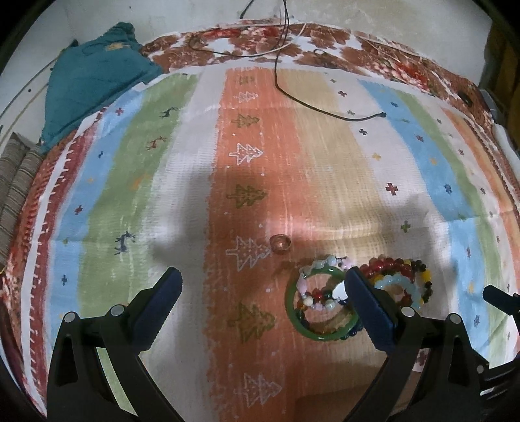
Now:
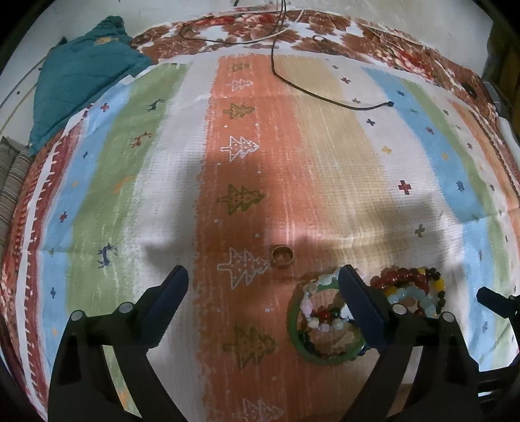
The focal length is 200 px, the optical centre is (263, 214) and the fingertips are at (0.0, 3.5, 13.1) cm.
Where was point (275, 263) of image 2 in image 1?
[275, 249]
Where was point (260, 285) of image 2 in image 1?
[262, 268]
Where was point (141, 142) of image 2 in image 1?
[156, 145]
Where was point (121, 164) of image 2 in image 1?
[138, 164]
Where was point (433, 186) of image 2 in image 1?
[420, 189]
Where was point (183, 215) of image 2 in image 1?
[196, 208]
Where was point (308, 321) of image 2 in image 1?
[303, 299]
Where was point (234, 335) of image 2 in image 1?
[238, 311]
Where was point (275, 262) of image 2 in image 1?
[275, 249]
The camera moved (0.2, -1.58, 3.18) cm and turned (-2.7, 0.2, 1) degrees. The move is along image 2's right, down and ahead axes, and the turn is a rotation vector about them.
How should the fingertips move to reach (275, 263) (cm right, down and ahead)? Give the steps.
Same point in image 1: (275, 249)
Lens distortion: small
With the camera's turn undone = (275, 249) rotated by (2.7, -0.2, -1) degrees = (275, 239)
Parallax in y = 239 - 263 = -24 px
Pixels from centre = 239 - 214 = 25 px
Depth = (focal length * move down - pixels from centre * move ahead) / parallax = (200 * (-1.58) - 25 * 3.18) / (-24) = (-316 - 79.5) / (-24) = -395.5 / (-24) = 16.5 cm
Right of the camera ≈ 1.0 cm
Down from the camera ≈ 4.2 cm
From the fingertips = (right, down, depth) - fingertips = (1.0, 4.2, 16.5) - (0.0, 3.5, 13.1) = (1.0, 0.7, 3.4) cm
If I closed now, would that point be between the fingertips? no
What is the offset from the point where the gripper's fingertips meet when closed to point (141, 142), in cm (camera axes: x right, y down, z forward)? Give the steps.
Same point in image 1: (156, 145)
Lens distortion: too large to triangulate
Estimated depth ≈ 22.1 cm
Right of the camera ≈ -16.4 cm
Down from the camera ≈ -9.7 cm
From the fingertips = (right, down, depth) - fingertips = (-16.4, -9.7, 22.1) - (0.0, 3.5, 13.1) = (-16.4, -13.2, 9.0) cm
If I closed now, would that point be between the fingertips? no
